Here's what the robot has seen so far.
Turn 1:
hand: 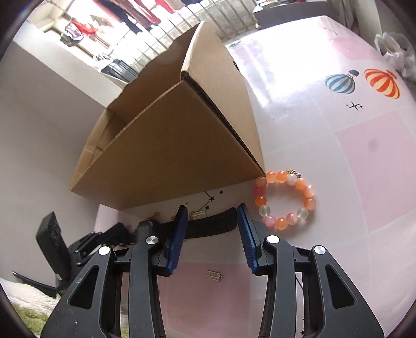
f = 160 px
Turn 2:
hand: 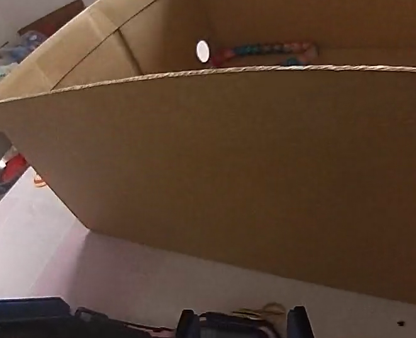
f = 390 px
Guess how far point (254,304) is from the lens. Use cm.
15.9cm
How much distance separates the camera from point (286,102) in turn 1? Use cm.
13.7cm
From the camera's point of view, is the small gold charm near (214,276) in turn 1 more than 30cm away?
No
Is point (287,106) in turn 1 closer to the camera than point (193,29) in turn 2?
Yes
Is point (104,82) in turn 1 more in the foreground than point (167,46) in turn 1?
Yes
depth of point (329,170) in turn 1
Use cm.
9.2cm
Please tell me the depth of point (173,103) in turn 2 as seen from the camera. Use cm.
10.1cm
